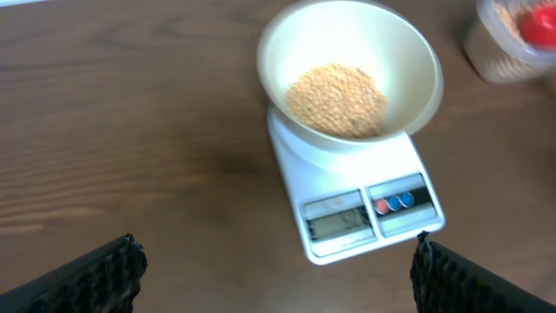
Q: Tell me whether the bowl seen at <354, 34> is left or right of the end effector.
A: Right.
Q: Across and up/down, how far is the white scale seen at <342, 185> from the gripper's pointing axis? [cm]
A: Right 6.7 centimetres / down 8.8 centimetres.
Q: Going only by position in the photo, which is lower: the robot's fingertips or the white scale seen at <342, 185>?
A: The robot's fingertips.
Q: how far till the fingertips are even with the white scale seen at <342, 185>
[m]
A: 0.187 metres.
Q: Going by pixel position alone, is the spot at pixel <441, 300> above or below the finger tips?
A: Below.
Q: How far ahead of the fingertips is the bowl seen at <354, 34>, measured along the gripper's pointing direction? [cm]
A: 27.1 centimetres.
